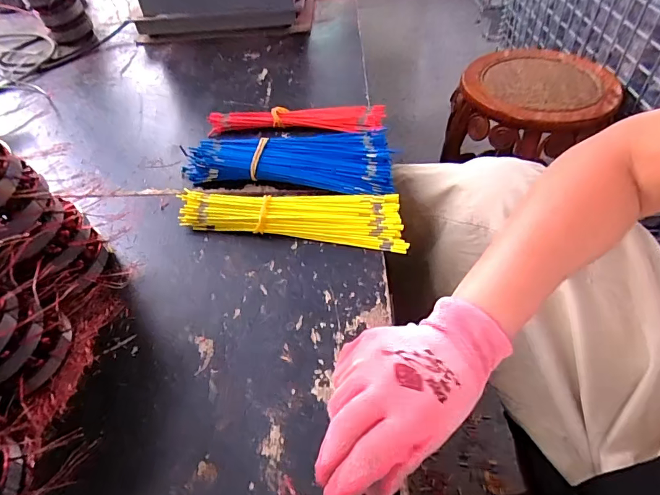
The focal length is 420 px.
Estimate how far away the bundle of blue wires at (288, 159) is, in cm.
51.7
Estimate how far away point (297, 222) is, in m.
0.450
